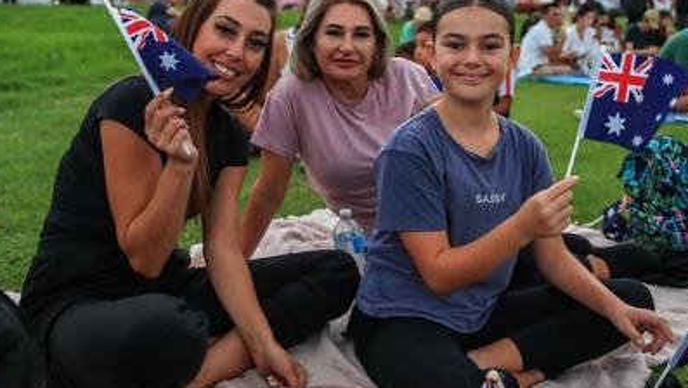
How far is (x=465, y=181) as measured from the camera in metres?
2.98

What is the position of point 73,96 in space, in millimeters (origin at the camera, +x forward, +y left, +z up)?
(11599, 3656, 1326)

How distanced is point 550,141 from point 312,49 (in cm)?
506

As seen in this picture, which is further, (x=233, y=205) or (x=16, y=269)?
(x=16, y=269)

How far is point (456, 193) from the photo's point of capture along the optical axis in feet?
9.74

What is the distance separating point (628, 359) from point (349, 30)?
6.18 ft

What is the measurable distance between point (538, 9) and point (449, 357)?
79.9 ft

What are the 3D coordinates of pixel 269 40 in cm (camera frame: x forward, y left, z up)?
(320, 28, 58)

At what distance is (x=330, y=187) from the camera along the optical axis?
4064 mm

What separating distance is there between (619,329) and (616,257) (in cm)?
158

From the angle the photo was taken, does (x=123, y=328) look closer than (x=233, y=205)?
Yes

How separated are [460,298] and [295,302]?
707mm

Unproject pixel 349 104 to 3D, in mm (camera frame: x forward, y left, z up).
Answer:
(4035, -26, 426)

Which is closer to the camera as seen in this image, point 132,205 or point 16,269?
point 132,205

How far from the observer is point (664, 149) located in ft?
15.2

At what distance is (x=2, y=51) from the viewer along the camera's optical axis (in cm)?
1332

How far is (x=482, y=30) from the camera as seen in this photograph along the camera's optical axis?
2.93 meters

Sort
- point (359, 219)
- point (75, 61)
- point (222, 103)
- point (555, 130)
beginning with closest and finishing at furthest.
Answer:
point (222, 103)
point (359, 219)
point (555, 130)
point (75, 61)

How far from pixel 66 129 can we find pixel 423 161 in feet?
22.5

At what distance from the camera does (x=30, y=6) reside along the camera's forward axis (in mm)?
20808

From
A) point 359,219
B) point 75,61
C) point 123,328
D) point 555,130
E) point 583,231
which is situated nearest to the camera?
point 123,328

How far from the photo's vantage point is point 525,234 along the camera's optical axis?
103 inches

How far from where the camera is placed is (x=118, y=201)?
2.77 m
